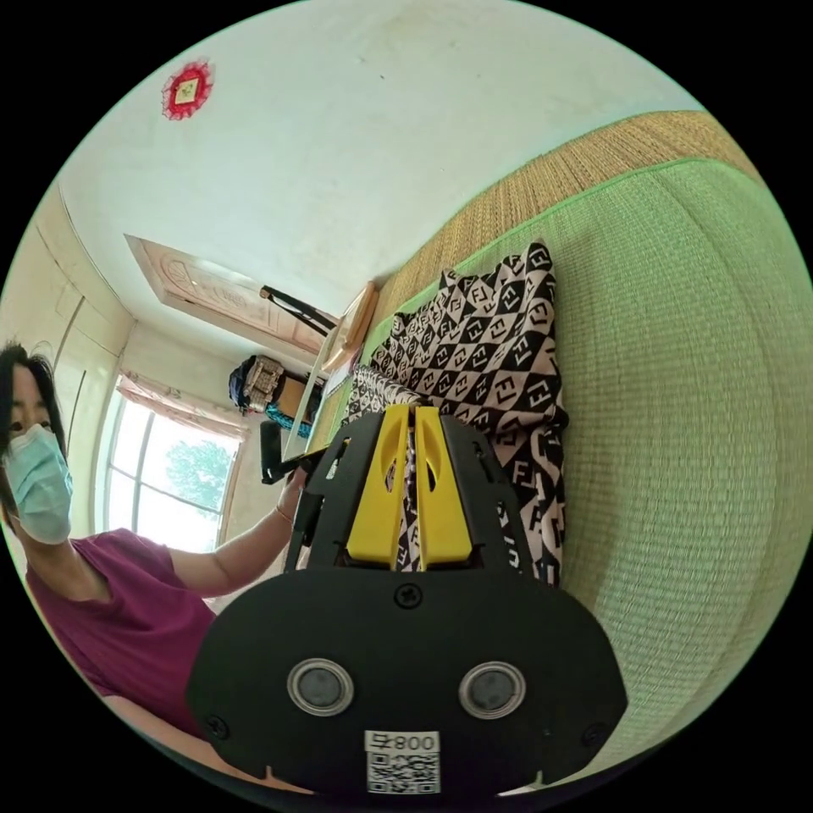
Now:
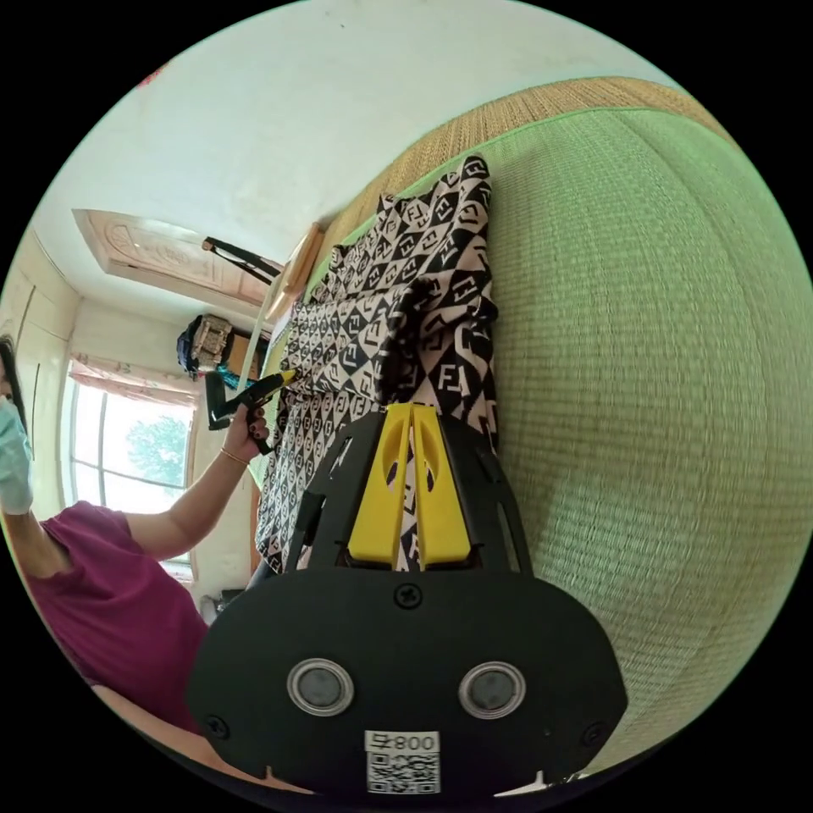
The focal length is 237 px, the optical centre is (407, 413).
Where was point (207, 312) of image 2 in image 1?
[260, 353]
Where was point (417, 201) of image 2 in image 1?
[481, 282]
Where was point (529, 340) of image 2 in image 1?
[594, 446]
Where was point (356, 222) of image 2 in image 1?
[414, 287]
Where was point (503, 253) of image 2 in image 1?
[569, 353]
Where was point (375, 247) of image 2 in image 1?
[440, 324]
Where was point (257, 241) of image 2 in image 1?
[314, 294]
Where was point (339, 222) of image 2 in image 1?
[394, 283]
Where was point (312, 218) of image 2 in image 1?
[368, 276]
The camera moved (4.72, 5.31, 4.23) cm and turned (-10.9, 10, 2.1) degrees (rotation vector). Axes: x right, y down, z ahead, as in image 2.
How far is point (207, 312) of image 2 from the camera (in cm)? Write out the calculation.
Same point in image 1: (260, 353)
Lens distortion: too large to triangulate
Depth by eye ≈ 206.6 cm
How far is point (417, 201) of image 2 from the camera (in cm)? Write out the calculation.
Same point in image 1: (481, 282)
Lens distortion: too large to triangulate
Depth by eye ≈ 33.9 cm
